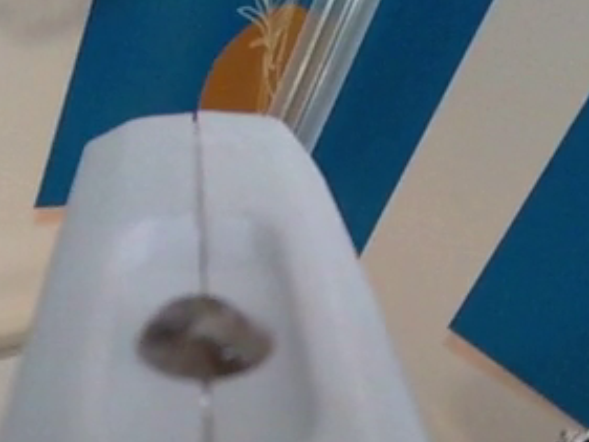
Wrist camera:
Prompt: In this picture, how far from the camera is pixel (405, 93)?
(A) 77.4cm
(B) 110.3cm
Response: (A) 77.4cm

Prompt: Tell me how far into the scene pixel (445, 76) sits, measured from the camera.
(A) 333.1cm
(B) 700.6cm
(C) 158.4cm
(D) 75.3cm
Response: (D) 75.3cm

Prompt: Give me the direct distance from pixel (445, 76) to pixel (399, 321).
(A) 93.2cm
(B) 189.7cm
(C) 22.5cm
(D) 45.8cm
Response: (C) 22.5cm

Prompt: pixel (399, 321) further than 200cm from cam
(A) No
(B) Yes
Response: (A) No

Prompt: Depth of pixel (340, 153) from the viewer?
(A) 114.3cm
(B) 81.6cm
(C) 41.6cm
(D) 58.2cm
Response: (B) 81.6cm

Prompt: is pixel (462, 432) further away than 150cm from cam
(A) Yes
(B) No
Response: (B) No

Prompt: Checking: how far is pixel (581, 365) from my camera right now?
(A) 42.8cm
(B) 182.9cm
(C) 69.4cm
(D) 112.7cm
Response: (C) 69.4cm

Prompt: Guess how far pixel (376, 269) is from the lens.
(A) 80.1cm
(B) 136.6cm
(C) 233.1cm
(D) 397.6cm
Response: (A) 80.1cm

